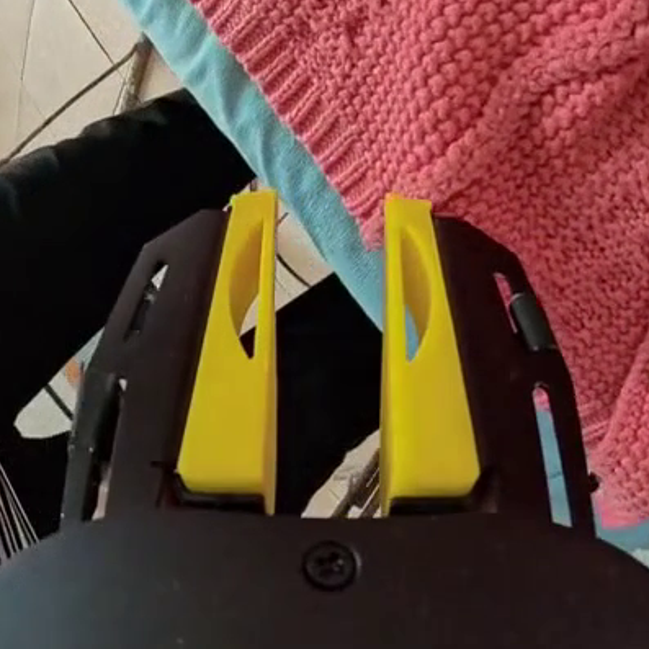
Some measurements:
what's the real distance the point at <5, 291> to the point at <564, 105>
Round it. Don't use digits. Thirty-eight centimetres
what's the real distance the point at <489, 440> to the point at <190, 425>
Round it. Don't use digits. Five centimetres
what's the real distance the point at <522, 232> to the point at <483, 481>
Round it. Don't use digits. Nine centimetres
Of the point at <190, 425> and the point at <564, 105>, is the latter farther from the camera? Yes
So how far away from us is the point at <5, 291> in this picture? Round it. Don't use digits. Thirty-two centimetres
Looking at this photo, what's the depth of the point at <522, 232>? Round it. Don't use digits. Thirteen centimetres
